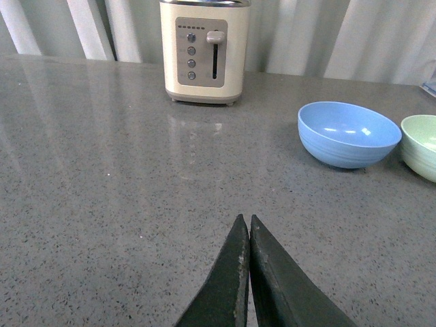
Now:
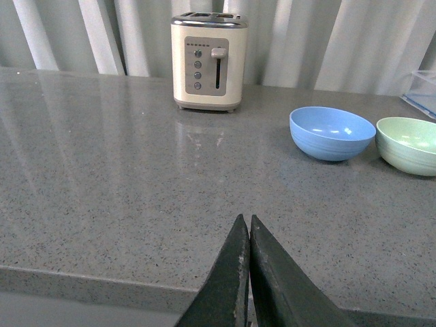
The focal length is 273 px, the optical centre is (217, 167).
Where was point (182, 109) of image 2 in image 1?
[175, 101]
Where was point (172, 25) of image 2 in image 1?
[161, 3]
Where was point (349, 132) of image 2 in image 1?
[368, 133]
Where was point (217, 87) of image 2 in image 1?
[214, 77]
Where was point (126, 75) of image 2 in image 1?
[116, 60]
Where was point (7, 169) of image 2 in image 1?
out of view
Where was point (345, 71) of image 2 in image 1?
[358, 56]
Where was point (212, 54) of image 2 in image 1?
[208, 39]
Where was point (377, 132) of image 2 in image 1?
[402, 135]
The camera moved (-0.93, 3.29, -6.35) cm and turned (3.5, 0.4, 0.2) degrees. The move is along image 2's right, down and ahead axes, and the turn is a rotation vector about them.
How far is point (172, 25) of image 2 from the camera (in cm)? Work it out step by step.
Match in image 1: (161, 3)
Lens distortion: small
Corrected for the turn = (161, 3) rotated by (-3.5, -0.4, -0.2) degrees = (160, 25)
Disparity in x = 160 - 172 = -12 px
Pixels from centre = 160 - 217 = -57 px
Depth = (focal length * move right - pixels from centre * move ahead) / disparity = (273 * (-0.93) - (-57) * (-6.35)) / (-12) = (-253.89 - 361.95) / (-12) = -615.84 / (-12) = 51.3 cm
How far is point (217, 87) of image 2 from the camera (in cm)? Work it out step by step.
Match in image 1: (214, 77)
Lens distortion: small
Corrected for the turn = (214, 77) rotated by (-3.5, -0.4, -0.2) degrees = (212, 95)
Disparity in y = 95 - 87 = 8 px, too small to triangulate
Depth by eye: about 55.9 cm
